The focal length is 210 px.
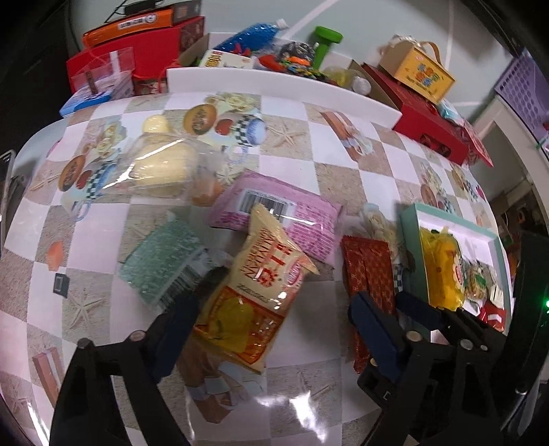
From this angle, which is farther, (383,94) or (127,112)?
(383,94)

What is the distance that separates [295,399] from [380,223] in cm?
19.2

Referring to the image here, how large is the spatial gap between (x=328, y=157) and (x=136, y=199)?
21.0 cm

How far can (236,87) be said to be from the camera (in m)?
0.251

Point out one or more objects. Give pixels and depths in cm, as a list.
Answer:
- yellow-orange packet (254, 292): 12.0 cm
- pink packet (275, 206): 14.9 cm
- table (302, 137): 23.1 cm

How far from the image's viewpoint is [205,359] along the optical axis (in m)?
0.127

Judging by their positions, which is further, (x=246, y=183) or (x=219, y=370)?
(x=246, y=183)

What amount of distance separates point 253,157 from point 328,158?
0.287ft

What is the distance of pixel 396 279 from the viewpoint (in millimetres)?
188

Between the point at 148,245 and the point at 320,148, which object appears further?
the point at 320,148

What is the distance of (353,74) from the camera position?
325 millimetres

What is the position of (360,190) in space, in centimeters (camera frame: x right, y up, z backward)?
(9.9, 5.2, -22.4)

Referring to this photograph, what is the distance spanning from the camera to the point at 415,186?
256 millimetres

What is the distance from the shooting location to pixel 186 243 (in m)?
0.132

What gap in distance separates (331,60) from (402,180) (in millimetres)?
448

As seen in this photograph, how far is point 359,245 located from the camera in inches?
7.27

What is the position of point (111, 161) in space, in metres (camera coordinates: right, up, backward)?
(-0.178, 0.082, -0.170)

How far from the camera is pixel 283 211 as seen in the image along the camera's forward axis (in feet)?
0.487
